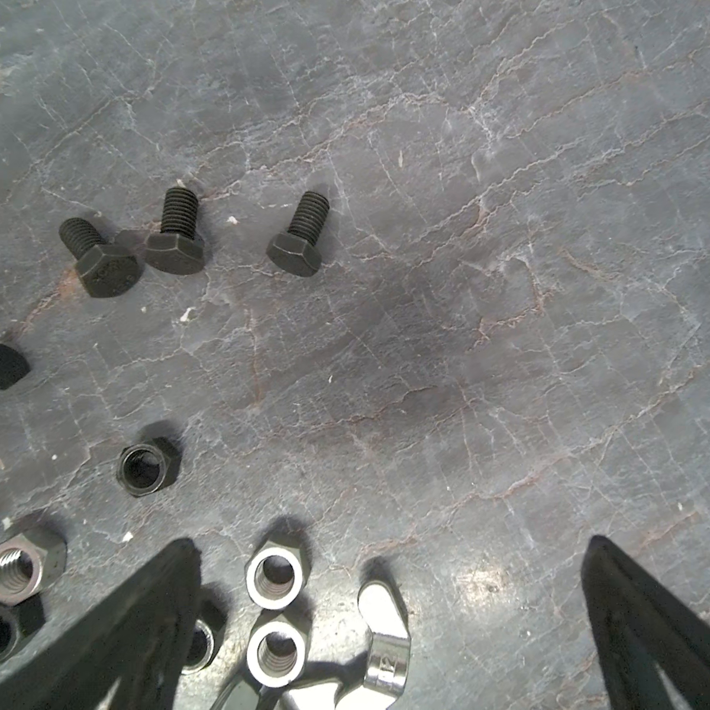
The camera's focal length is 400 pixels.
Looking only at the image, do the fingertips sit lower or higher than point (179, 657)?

higher

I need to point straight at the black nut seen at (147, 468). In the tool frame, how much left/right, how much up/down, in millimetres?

105 mm to the left, then 39 mm down

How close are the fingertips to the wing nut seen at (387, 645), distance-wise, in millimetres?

95 mm

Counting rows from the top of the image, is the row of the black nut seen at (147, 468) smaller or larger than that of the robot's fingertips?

smaller

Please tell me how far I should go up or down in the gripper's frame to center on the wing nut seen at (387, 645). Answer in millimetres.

90 mm down

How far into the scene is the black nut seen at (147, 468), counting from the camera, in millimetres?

175 mm

